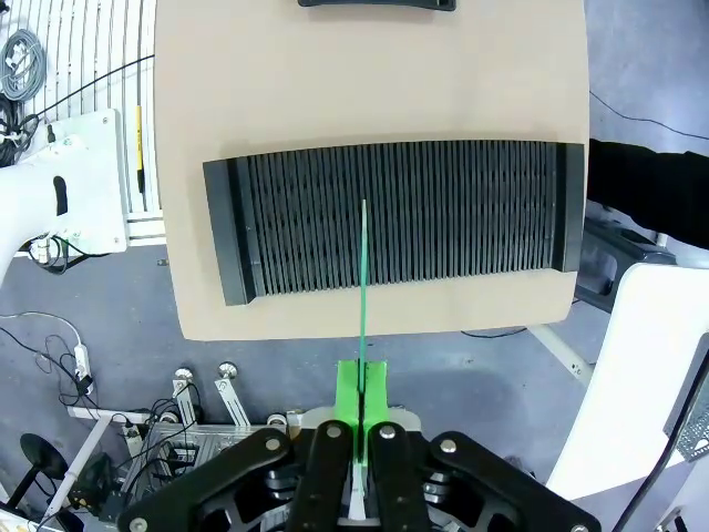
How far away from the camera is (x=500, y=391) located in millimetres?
1720

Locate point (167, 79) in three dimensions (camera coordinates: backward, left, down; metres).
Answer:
(-0.421, 0.237, -0.251)

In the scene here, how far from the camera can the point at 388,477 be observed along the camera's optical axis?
0.086 metres

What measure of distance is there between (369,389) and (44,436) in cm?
248.1

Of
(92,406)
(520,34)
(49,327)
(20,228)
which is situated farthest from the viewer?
(92,406)

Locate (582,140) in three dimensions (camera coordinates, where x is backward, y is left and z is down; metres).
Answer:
(-0.486, -0.331, -0.199)

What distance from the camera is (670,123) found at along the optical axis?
136.1 centimetres

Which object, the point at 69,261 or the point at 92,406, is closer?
the point at 69,261

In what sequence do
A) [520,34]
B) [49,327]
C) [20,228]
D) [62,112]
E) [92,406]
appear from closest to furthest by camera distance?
1. [20,228]
2. [520,34]
3. [62,112]
4. [49,327]
5. [92,406]

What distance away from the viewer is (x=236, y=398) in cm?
149.1

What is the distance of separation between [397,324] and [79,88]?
0.672 m

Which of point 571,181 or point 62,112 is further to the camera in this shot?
point 62,112

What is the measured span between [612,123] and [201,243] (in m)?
1.680

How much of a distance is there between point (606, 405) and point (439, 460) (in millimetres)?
782

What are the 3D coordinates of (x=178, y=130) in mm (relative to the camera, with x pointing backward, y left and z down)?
(-444, 223, -186)

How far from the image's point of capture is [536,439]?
6.103 feet

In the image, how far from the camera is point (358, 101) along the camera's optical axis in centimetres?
45.5

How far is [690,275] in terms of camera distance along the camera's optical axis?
59.1cm

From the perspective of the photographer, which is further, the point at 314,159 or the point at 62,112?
the point at 62,112

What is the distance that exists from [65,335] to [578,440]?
194.4cm

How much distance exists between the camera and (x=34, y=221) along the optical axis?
394 mm

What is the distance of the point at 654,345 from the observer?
0.631 m

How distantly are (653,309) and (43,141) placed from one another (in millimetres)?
1166
